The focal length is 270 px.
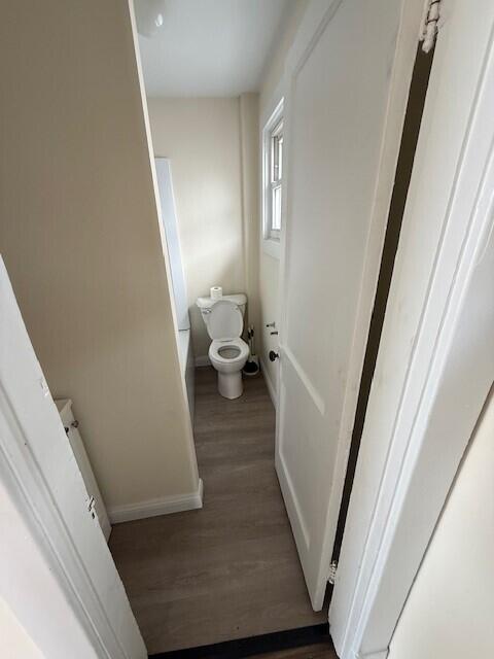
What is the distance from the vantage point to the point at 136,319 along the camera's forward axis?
3.49 feet

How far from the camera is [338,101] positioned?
25.9 inches

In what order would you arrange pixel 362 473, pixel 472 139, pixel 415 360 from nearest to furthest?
1. pixel 472 139
2. pixel 415 360
3. pixel 362 473

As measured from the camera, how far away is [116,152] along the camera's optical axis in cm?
86

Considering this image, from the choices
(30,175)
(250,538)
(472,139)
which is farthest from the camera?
(250,538)

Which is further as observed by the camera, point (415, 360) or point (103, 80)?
point (103, 80)

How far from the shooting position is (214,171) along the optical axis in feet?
7.62

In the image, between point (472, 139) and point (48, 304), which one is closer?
point (472, 139)

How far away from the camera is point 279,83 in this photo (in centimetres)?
149

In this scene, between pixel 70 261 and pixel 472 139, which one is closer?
pixel 472 139

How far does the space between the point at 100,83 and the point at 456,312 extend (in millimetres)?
1085

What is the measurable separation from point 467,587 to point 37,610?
33.5 inches

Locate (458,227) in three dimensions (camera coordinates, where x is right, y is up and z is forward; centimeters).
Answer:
(31, 15, 40)

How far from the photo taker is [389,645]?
2.89 feet

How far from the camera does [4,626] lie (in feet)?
1.70

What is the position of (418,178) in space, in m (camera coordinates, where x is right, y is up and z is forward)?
(0.29, 0.26, 0.47)

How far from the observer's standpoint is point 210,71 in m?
1.80

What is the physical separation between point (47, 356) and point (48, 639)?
83 cm

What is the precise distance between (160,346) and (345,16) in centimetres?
108

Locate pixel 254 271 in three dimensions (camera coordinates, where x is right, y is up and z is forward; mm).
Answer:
(74, 556, 2609)

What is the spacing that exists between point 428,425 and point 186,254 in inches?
94.3

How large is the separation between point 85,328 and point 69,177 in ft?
1.69

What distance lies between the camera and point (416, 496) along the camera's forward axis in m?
0.59
